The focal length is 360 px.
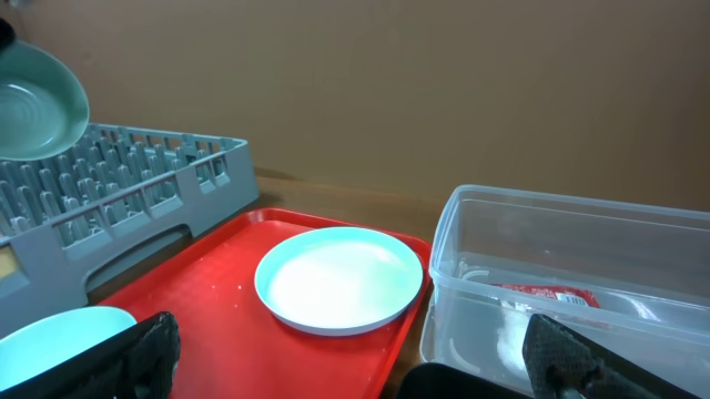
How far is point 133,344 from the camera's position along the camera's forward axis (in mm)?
75

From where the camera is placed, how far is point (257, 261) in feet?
1.497

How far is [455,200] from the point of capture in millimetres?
371

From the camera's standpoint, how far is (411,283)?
0.393 metres

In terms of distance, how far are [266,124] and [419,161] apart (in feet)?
0.979

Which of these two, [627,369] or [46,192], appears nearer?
[627,369]

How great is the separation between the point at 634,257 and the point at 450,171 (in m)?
0.280

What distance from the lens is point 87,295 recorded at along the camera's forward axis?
397 mm

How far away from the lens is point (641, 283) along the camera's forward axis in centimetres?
37.0

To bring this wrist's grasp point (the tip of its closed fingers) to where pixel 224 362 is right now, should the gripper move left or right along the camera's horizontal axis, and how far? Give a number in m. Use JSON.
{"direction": "left", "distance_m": 0.112}

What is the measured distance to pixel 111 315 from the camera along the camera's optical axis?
0.315 m

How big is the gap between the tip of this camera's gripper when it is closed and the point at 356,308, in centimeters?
28.9

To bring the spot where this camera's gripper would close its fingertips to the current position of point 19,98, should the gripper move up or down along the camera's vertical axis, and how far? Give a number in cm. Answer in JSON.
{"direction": "up", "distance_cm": 14.6}

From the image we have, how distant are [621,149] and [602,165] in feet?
0.101

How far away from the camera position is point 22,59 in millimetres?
385

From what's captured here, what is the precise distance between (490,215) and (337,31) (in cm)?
37.3

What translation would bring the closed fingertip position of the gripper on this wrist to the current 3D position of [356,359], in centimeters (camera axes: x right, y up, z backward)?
(0.5, -10.7, -22.0)

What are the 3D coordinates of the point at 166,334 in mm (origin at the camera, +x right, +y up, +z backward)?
(-46, -34, -89)

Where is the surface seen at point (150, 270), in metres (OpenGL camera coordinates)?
(-0.249, -0.090, -0.443)

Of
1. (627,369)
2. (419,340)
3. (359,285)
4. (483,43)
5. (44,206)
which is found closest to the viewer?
(627,369)

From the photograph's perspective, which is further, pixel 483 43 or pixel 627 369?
pixel 483 43

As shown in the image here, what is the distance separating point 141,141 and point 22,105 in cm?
31.1

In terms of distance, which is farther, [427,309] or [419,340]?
[427,309]

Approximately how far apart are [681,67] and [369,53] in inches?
15.68

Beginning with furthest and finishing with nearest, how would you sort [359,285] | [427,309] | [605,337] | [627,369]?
[359,285] > [427,309] > [605,337] > [627,369]

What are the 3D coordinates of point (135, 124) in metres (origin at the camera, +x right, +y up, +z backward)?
(-0.495, 0.169, -0.820)

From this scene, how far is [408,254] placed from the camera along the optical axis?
431mm
